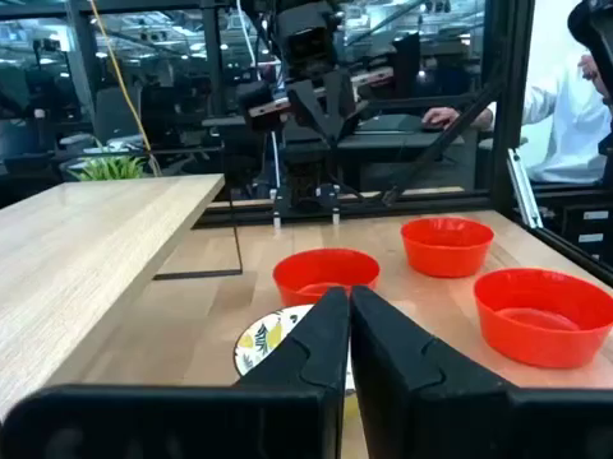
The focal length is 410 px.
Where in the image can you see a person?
[574,117]

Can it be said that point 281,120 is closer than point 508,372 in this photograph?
No

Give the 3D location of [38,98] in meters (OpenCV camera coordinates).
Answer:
(-2.003, -0.980, 3.092)

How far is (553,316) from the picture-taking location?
419 mm

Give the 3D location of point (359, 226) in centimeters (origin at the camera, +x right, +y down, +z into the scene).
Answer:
(9.4, -0.6, 73.4)

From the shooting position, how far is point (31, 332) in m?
0.19

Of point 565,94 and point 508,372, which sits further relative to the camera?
point 565,94

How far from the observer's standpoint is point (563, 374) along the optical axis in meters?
0.35

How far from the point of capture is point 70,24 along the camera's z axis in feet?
9.71

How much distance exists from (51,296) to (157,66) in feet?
10.62

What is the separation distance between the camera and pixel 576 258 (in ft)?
1.83

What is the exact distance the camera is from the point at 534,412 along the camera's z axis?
0.03 m

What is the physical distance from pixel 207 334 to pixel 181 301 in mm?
90

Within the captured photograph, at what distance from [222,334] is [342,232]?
1.072ft

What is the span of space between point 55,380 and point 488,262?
0.54m

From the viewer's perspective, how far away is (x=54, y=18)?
9.827 ft

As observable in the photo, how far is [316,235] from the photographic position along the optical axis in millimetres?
708

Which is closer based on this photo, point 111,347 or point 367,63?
point 111,347
